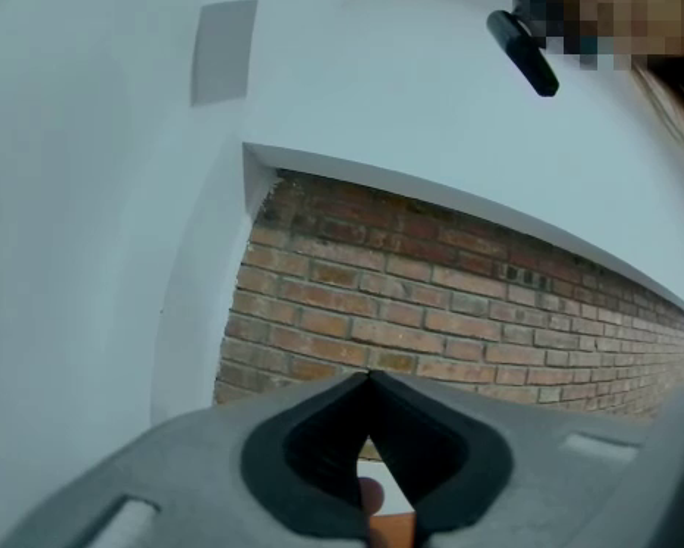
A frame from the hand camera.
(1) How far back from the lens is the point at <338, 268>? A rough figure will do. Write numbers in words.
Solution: Fifty-four centimetres.
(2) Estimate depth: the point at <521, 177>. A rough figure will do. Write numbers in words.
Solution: Forty-two centimetres.
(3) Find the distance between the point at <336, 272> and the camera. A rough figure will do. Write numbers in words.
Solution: Fifty-four centimetres.
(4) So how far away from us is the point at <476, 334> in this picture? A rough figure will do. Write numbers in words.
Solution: Fifty-one centimetres.
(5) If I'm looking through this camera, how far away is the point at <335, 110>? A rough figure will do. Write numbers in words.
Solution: Forty-three centimetres.
